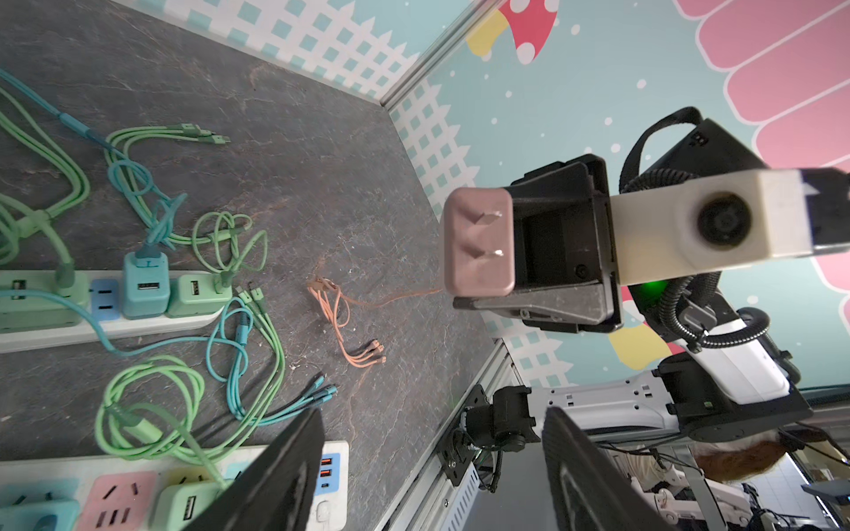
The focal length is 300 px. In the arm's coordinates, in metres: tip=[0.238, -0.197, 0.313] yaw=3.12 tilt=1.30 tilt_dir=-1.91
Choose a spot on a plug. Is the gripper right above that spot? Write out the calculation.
Plug: pixel (146, 294)
Where the gripper would land: (182, 483)
Error right in the image: about -0.077 m
Error up in the image: about 0.109 m
Image right, in the arm's axes = (cos(yaw), sin(yaw)) = (cos(3.12), sin(3.12)) = (-1.000, 0.022)
Image up, in the arm's axes = (-sin(yaw), cos(yaw)) = (-0.022, -1.000)
Move = error right * image right + error up * image up = -0.077 * (-1.000, 0.022) + 0.109 * (-0.022, -1.000) = (0.075, -0.111) m
Goal = tip + move = (0.238, -0.197) + (0.075, -0.111) = (0.313, -0.308) m
Distance to move = sqrt(0.075^2 + (-0.111)^2) = 0.134 m
Lined up (within 0.02 m)? 0.134 >= 0.02, so no
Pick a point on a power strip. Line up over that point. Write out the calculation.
Power strip: pixel (119, 327)
Where the gripper would land: (182, 483)
Error right in the image: about -0.080 m
Error up in the image: about 0.099 m
Image right, in the arm's axes = (cos(yaw), sin(yaw)) = (cos(3.12), sin(3.12)) = (-1.000, 0.022)
Image up, in the arm's axes = (-sin(yaw), cos(yaw)) = (-0.022, -1.000)
Move = error right * image right + error up * image up = -0.080 * (-1.000, 0.022) + 0.099 * (-0.022, -1.000) = (0.078, -0.101) m
Goal = tip + move = (0.238, -0.197) + (0.078, -0.101) = (0.316, -0.298) m
Distance to move = sqrt(0.078^2 + (-0.101)^2) = 0.128 m
Lined up already (within 0.02 m)? 0.128 >= 0.02, so no
